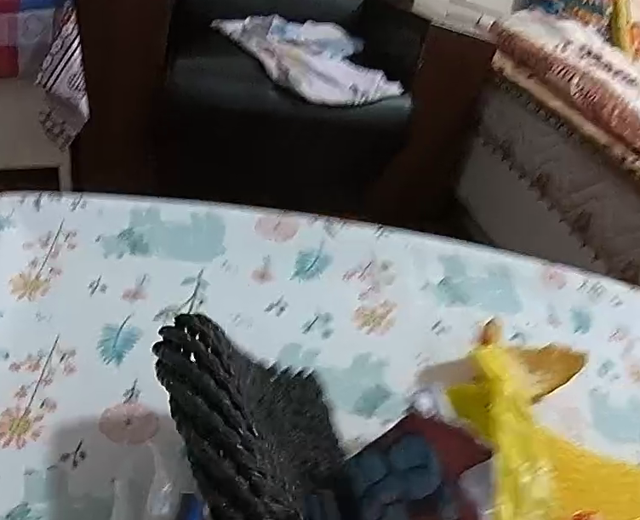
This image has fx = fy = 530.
3D distance between pixel (x=543, y=32) and pixel (x=372, y=37) = 0.47 m
3D distance between pixel (x=410, y=113) and pixel (x=277, y=179) = 0.34 m
3D distance between pixel (x=454, y=237) and pixel (x=374, y=288) = 1.14 m
depth of pixel (x=410, y=113) = 1.18 m
camera-to-pixel (x=320, y=237) distance = 0.30 m
